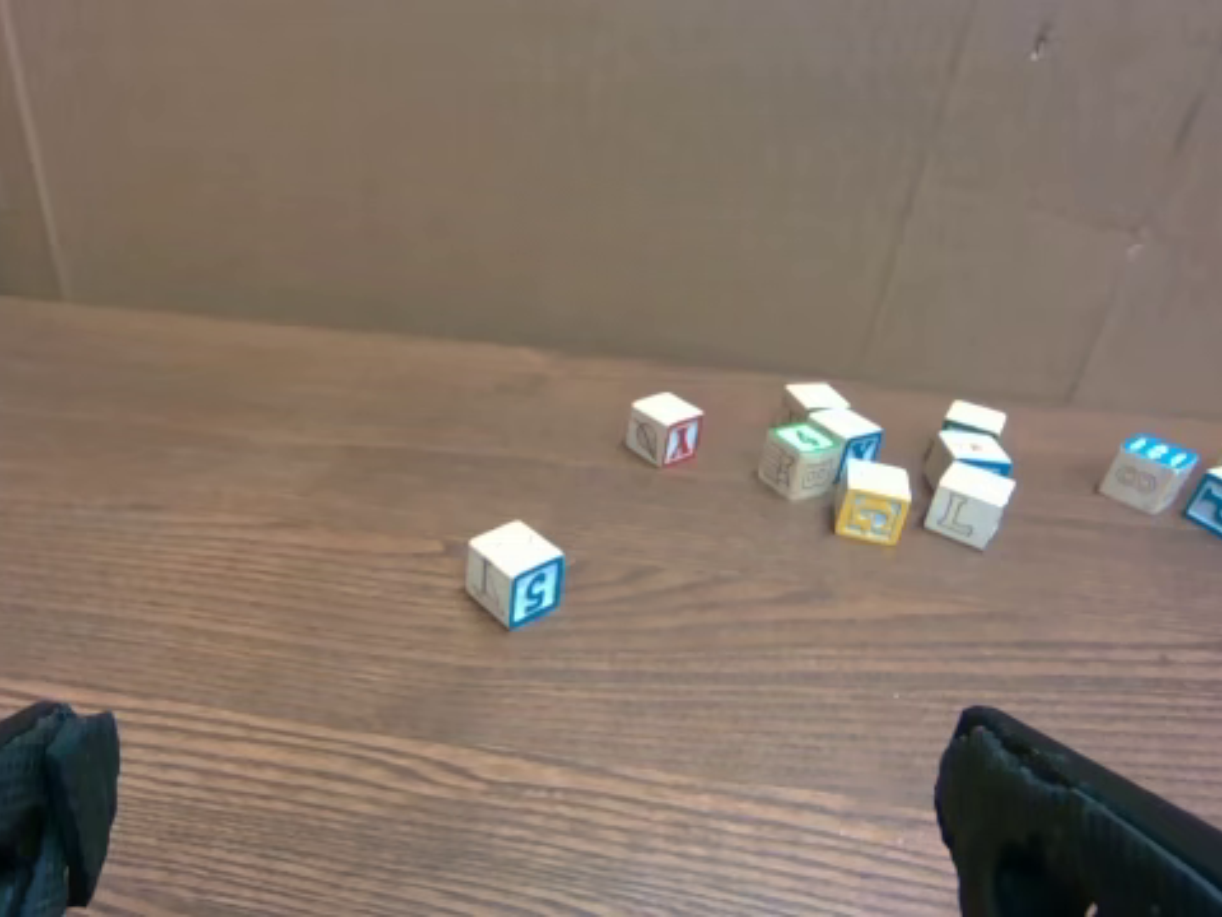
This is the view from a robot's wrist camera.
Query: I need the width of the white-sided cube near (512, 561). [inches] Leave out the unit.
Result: 1.8
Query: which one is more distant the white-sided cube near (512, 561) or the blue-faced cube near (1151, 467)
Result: blue-faced cube
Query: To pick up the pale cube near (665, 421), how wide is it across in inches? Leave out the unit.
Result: 1.6
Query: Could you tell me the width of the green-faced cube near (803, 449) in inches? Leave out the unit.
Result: 1.6
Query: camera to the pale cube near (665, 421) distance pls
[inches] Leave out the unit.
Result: 18.4
